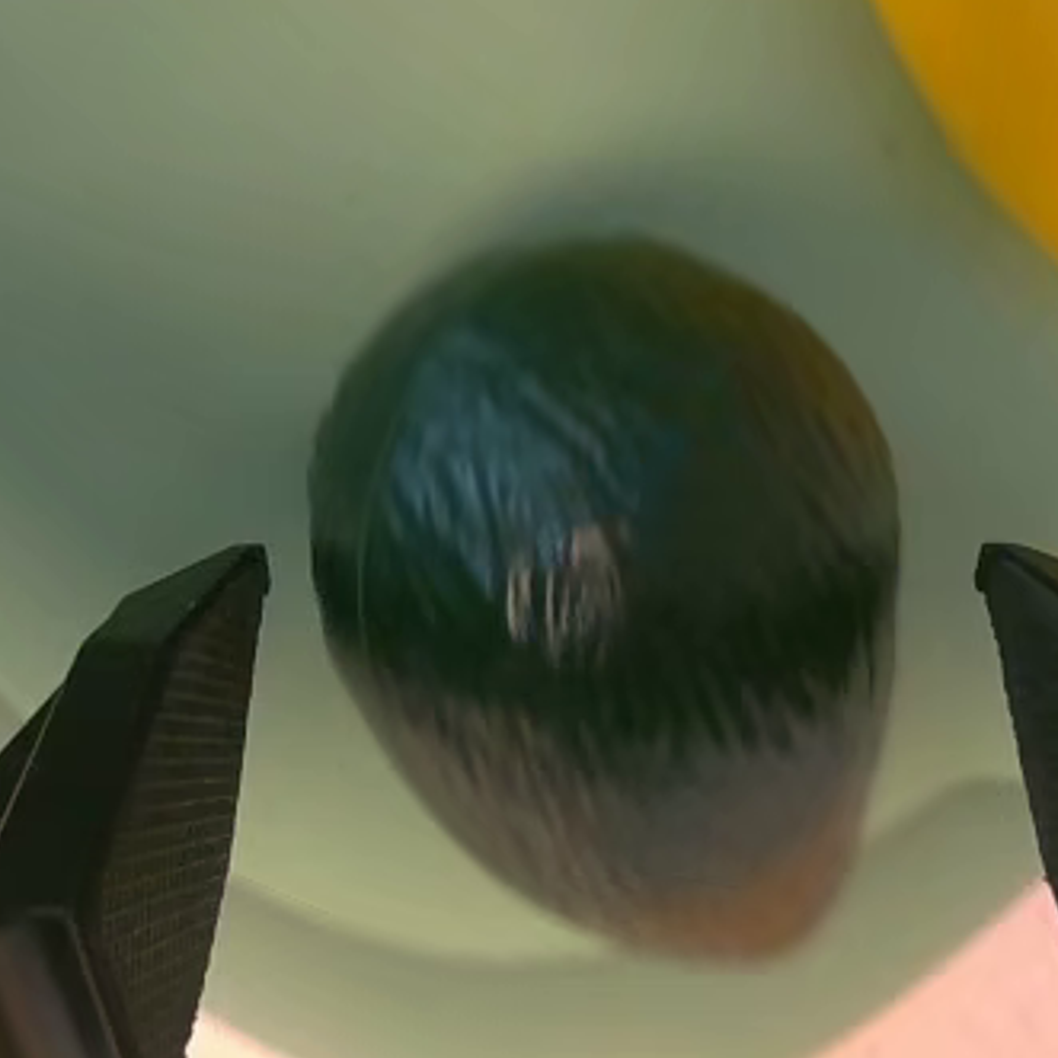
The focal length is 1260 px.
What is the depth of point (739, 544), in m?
0.107
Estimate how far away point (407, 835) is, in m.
0.167
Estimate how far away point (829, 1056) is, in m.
0.190
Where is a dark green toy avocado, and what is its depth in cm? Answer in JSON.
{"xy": [605, 500], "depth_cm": 10.3}
